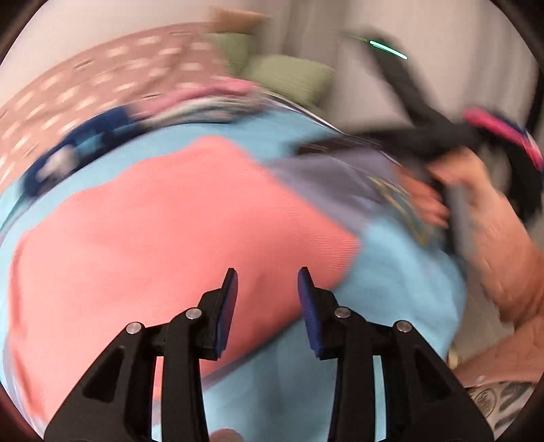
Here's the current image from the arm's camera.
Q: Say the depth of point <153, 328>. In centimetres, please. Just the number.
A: 6.8
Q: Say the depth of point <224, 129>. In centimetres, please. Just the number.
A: 36.5
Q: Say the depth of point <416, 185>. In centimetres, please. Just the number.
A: 15.1
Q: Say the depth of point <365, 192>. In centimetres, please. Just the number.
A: 27.4
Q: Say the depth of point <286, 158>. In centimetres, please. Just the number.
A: 31.0
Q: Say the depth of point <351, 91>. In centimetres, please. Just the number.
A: 95.9
